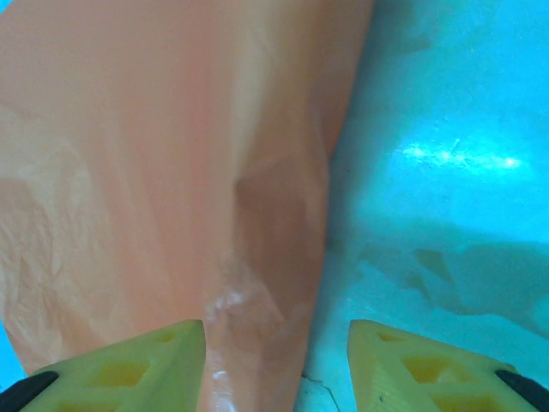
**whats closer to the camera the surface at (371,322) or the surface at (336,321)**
When the surface at (371,322) and the surface at (336,321) are compared by distance to the camera, the closer is the surface at (371,322).

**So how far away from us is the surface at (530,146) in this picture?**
From where the picture was taken, the surface at (530,146) is about 9 cm away.

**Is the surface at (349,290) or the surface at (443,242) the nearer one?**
The surface at (349,290) and the surface at (443,242) differ in depth, and the closer of them is the surface at (443,242).

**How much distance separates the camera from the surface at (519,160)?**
From the viewpoint of this photo, the surface at (519,160) is 9 cm away.

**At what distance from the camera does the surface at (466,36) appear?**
The surface at (466,36) lies at roughly 9 cm from the camera.

